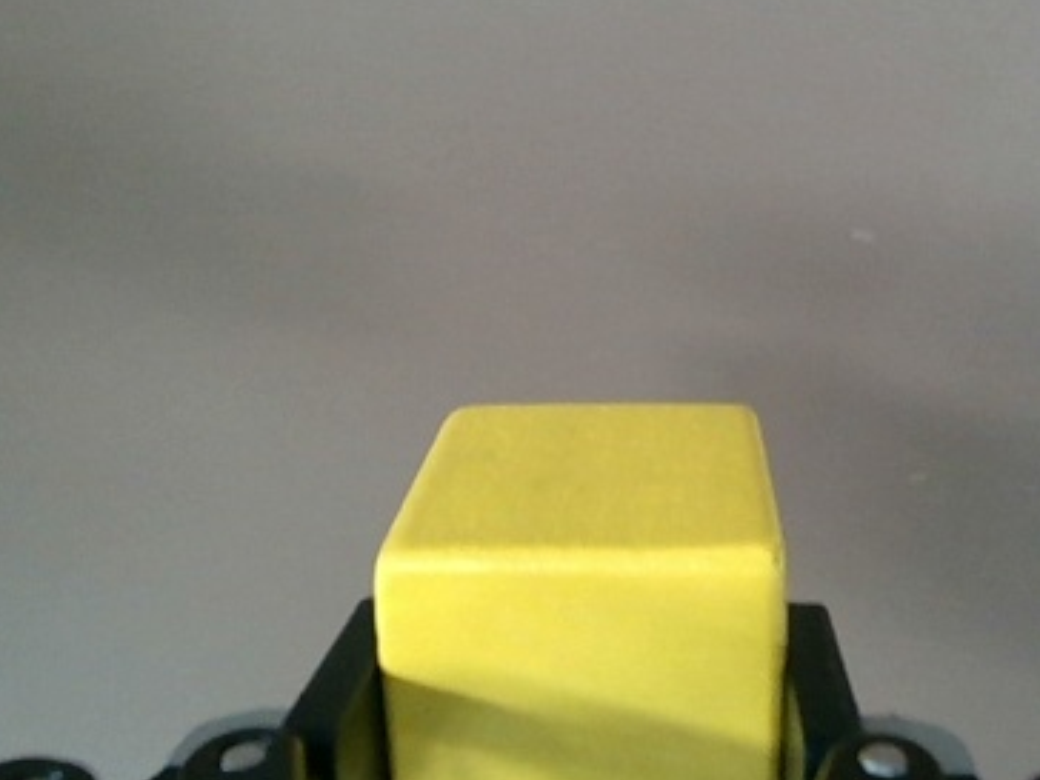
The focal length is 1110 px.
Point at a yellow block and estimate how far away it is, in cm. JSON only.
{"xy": [581, 644], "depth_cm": 13.1}
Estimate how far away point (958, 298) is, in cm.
35.1
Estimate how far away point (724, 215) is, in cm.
35.0
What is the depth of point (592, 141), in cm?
34.7
